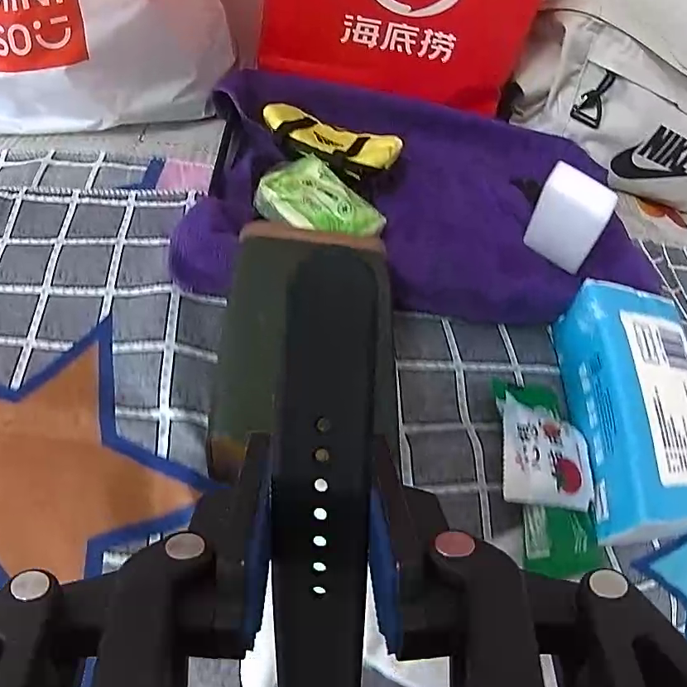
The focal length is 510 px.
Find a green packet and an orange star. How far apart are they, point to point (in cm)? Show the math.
Green packet: pixel (303, 194), depth: about 32.0 cm
Orange star: pixel (36, 482), depth: about 21.5 cm
Difference in the image plane: about 20.7 cm
Depth difference = 32.0 - 21.5 = 10.5 cm
Straight-line distance = sqrt(difference in the image plane^2 + depth difference^2) = sqrt(20.7^2 + 10.5^2) = 23.2 cm
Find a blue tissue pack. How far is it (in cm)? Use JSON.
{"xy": [638, 408], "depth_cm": 23.8}
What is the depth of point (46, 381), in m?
0.247
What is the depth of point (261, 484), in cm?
9.4
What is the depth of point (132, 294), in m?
0.289
